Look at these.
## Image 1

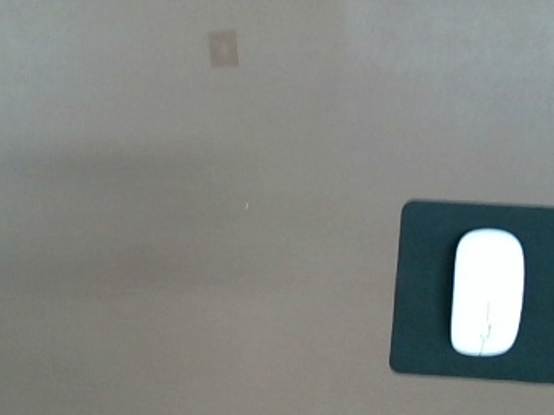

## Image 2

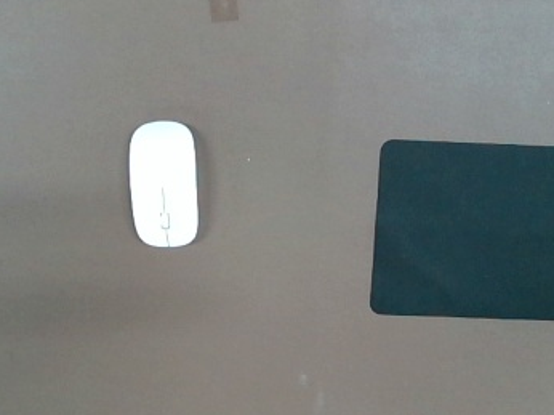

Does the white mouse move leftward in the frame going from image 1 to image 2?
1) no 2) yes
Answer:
2)
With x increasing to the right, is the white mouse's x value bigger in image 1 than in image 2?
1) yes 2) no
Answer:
1)
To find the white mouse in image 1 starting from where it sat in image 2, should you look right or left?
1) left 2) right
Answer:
2)
